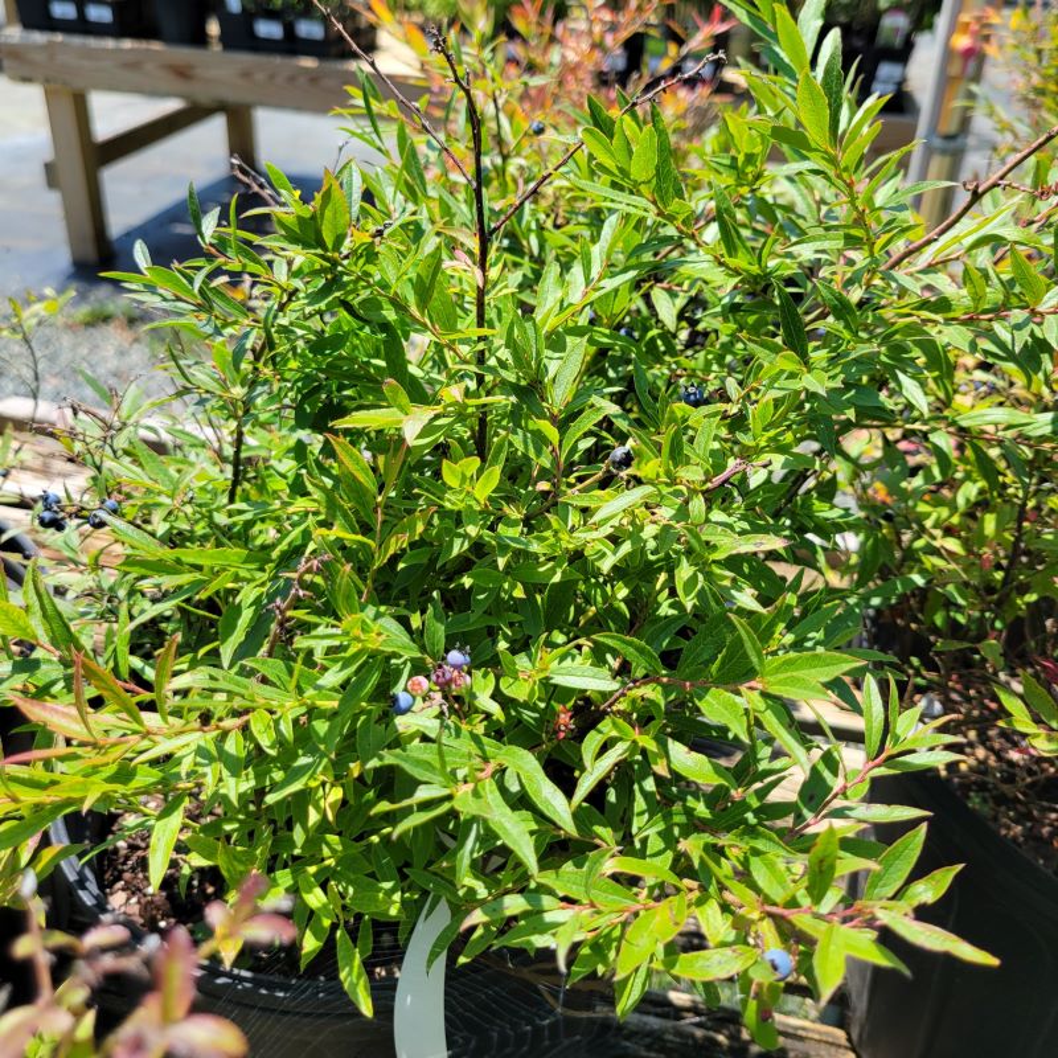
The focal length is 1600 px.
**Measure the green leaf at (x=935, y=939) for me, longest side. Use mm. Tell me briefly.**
45 mm.

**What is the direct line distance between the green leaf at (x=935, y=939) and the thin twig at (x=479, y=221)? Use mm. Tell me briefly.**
approx 330 mm

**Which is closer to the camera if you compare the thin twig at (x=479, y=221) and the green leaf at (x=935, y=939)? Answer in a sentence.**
The green leaf is the nearer one.

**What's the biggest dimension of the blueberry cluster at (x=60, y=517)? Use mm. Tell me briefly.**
Somewhere around 38 mm.

